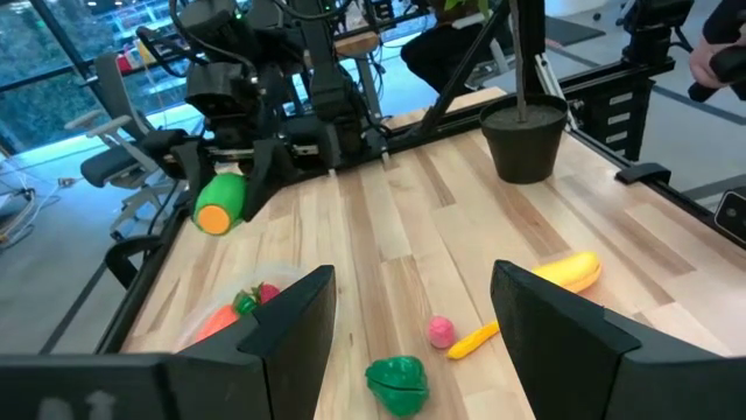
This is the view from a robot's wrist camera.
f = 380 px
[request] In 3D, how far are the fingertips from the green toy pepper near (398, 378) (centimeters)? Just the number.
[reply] 23.9
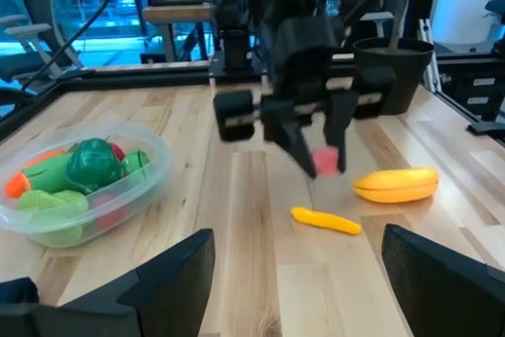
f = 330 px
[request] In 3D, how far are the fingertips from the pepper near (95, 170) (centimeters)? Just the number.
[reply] 25.7
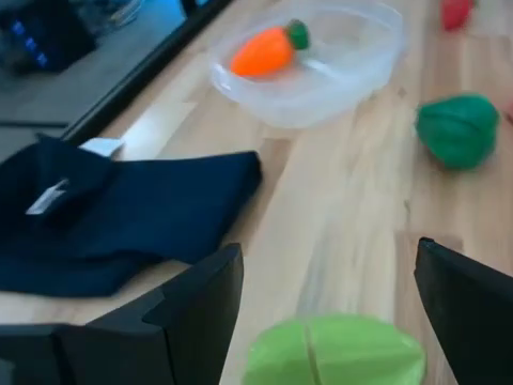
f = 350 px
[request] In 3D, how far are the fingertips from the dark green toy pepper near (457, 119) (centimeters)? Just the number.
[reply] 15.9
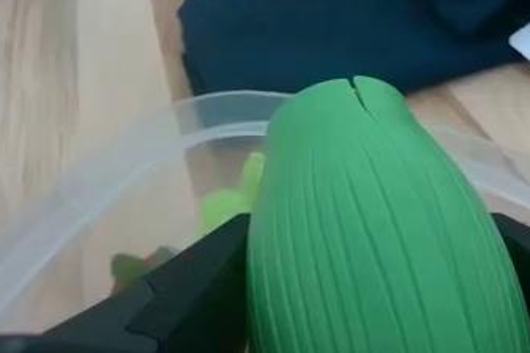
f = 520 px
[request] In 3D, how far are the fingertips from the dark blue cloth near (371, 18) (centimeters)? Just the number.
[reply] 19.6
